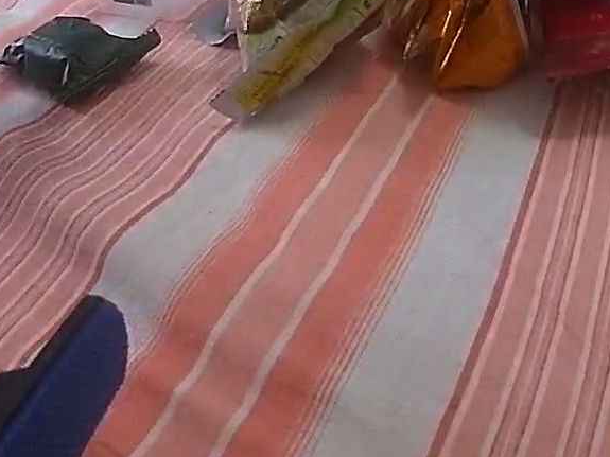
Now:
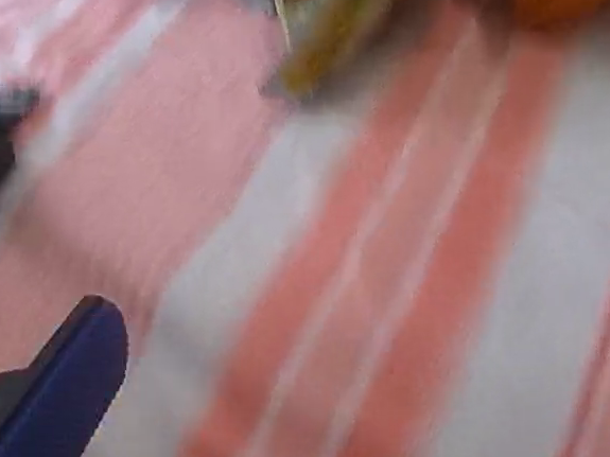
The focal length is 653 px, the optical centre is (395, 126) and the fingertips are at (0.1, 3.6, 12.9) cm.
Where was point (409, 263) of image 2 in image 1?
[330, 246]
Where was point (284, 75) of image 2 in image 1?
[236, 93]
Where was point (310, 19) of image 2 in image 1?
[268, 52]
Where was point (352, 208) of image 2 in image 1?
[286, 201]
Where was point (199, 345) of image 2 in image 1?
[145, 292]
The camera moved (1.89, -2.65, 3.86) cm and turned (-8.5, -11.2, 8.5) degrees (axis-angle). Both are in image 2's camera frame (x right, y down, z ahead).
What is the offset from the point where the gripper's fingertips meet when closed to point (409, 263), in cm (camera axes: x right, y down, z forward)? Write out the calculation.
Match in image 1: (330, 246)
Lens distortion: small
With the camera's turn undone = (330, 246) rotated by (8.5, 11.2, -8.5) degrees = (469, 147)
Shift in y = 147 - 263 = -116 px
Pixels from centre = 147 - 126 = 21 px
Depth = (focal length × move down - pixels from centre × move ahead) / shift = (653 × (-2.65) - 21 × 3.86) / (-116) = (-1730.45 - 81.06) / (-116) = -1811.51 / (-116) = 15.6 cm
Right of the camera = (x - centre x) × depth / focal length = (409 - 395) × 15.6 / 653 = 0.3 cm
Down from the camera = (y - centre y) × depth / focal length = (263 - 126) × 15.6 / 653 = 3.3 cm
Offset = (right, down, depth) - fingertips = (0.3, 3.3, 15.6) - (0.1, 3.6, 12.9) = (0.2, -0.3, 2.7) cm
If I closed now, would that point be between the fingertips? no
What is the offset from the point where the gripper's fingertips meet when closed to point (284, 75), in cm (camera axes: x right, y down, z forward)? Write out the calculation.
Match in image 1: (236, 93)
Lens distortion: small
With the camera's turn undone = (236, 93) rotated by (8.5, 11.2, -8.5) degrees = (355, 11)
Shift in x = 355 - 284 = 71 px
Pixels from centre = 355 - 395 = -40 px
Depth = (focal length × move right - pixels from centre × move ahead) / shift = (653 × 1.89 - (-40) × 3.86) / 71 = (1234.17 - (-154.4)) / 71 = 1388.57 / 71 = 19.6 cm
Right of the camera = (x - centre x) × depth / focal length = (284 - 395) × 19.6 / 653 = -3.3 cm
Down from the camera = (y - centre y) × depth / focal length = (75 - 126) × 19.6 / 653 = -1.5 cm
Offset = (right, down, depth) - fingertips = (-3.3, -1.5, 19.6) - (0.1, 3.6, 12.9) = (-3.4, -5.1, 6.7) cm
If I closed now, would that point be between the fingertips? no
